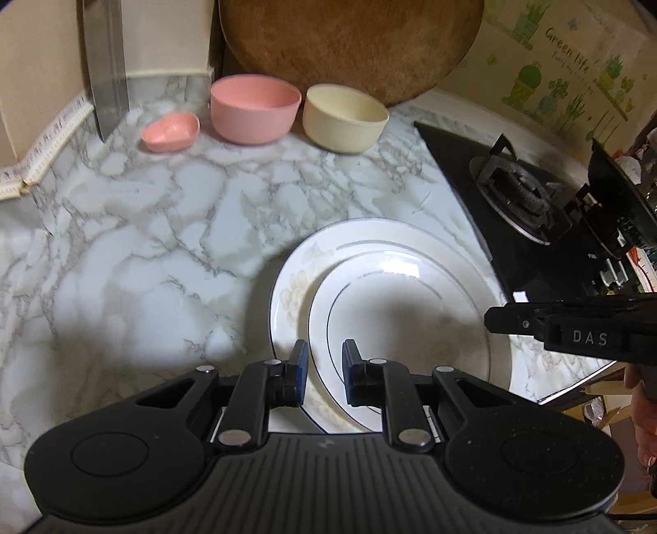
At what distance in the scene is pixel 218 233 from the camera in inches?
10.23

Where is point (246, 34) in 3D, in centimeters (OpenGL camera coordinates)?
(-10.0, 30.6, -29.7)

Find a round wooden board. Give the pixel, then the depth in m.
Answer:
[349, 45], 0.343 m

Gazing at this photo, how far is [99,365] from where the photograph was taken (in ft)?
0.55

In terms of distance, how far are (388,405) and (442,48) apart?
1.649ft

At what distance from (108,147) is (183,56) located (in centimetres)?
16.2

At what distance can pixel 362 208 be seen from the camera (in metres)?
0.33

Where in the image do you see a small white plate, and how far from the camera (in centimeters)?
(394, 304), 24.4 centimeters

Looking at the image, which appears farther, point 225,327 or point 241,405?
point 225,327

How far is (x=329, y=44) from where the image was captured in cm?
33.7

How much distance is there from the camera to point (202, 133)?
13.35 inches

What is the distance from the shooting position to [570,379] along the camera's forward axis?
269 millimetres

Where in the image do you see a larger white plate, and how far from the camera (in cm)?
[296, 263], 21.9 cm

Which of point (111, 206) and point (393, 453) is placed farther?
point (111, 206)

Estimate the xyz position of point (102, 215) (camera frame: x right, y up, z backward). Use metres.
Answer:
(-0.214, 0.055, -0.236)

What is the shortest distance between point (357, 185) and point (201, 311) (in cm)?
22.9

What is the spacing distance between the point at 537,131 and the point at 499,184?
43.3cm

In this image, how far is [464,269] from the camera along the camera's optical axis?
0.862 ft

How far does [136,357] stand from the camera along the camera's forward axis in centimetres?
18.2

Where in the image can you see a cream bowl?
(345, 117)

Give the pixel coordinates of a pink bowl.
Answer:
[255, 109]

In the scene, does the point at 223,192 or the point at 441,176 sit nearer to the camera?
the point at 223,192

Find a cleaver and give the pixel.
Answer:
(105,66)
